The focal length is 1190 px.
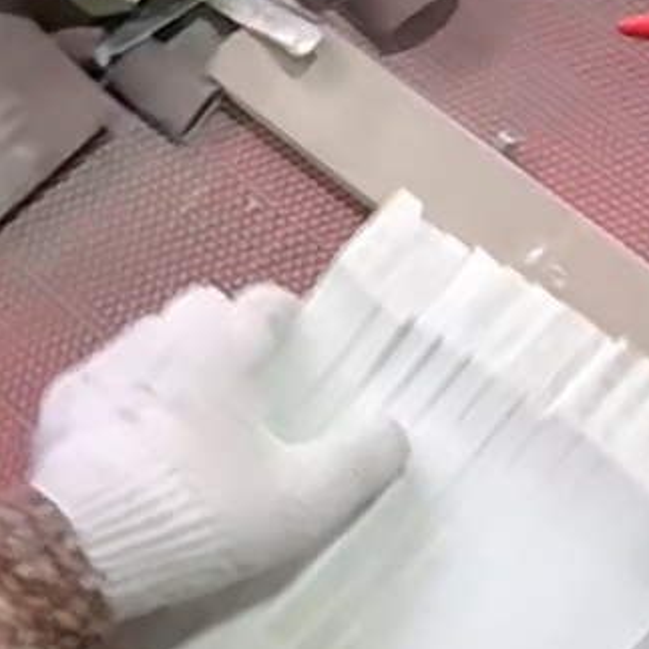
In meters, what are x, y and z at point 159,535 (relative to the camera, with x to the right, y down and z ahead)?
(-0.052, 0.067, 0.382)

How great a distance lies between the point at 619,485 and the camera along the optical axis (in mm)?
419

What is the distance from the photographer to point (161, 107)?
64.5cm

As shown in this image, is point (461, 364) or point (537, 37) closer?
point (461, 364)

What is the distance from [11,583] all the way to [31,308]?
28.8 centimetres

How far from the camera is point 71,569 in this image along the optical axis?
0.368 metres

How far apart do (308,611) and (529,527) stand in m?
0.086

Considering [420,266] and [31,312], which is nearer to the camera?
[420,266]

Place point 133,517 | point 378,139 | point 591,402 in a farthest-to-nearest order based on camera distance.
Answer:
1. point 378,139
2. point 591,402
3. point 133,517

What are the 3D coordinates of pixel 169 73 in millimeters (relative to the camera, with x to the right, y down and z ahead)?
(-83, -135, 646)

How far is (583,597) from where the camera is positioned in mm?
419

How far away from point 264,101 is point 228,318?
0.712 feet

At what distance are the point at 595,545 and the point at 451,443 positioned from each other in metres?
0.064

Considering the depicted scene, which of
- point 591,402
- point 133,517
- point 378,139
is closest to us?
point 133,517

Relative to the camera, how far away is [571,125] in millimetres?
626

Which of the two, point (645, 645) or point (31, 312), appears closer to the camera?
point (645, 645)

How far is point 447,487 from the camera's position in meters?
0.441

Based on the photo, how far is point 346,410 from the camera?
45.4 cm

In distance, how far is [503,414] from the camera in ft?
1.437

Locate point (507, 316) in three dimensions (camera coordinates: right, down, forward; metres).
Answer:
(0.068, -0.003, 0.441)

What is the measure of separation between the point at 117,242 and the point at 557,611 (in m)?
0.323

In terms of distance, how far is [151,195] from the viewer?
639 mm

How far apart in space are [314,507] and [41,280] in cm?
28.2
